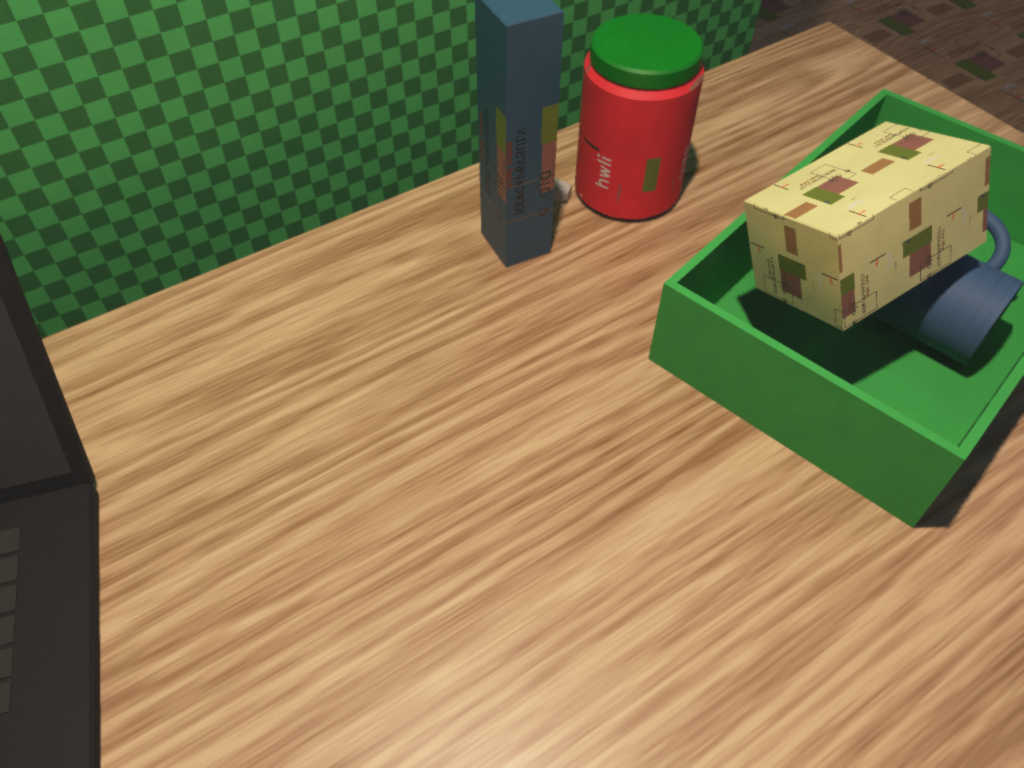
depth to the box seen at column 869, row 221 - 0.482 meters.
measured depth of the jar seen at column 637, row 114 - 0.610 meters.
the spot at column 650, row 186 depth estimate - 0.662 meters.
